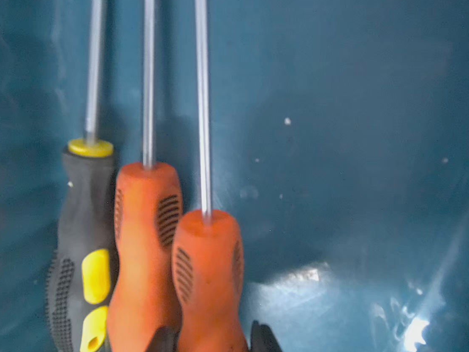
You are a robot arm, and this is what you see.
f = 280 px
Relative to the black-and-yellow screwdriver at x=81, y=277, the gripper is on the right.
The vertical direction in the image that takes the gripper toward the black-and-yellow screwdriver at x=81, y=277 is up.
